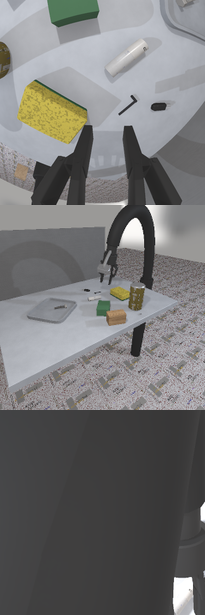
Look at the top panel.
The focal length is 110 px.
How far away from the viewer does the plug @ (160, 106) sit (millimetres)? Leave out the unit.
200
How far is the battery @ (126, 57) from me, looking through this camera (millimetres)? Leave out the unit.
139
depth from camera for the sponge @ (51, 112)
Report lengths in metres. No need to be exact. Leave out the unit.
0.15
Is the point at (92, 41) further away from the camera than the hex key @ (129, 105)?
No.
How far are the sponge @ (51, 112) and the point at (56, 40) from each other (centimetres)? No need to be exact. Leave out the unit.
11
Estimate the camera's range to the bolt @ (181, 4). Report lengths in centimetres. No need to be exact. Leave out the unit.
10
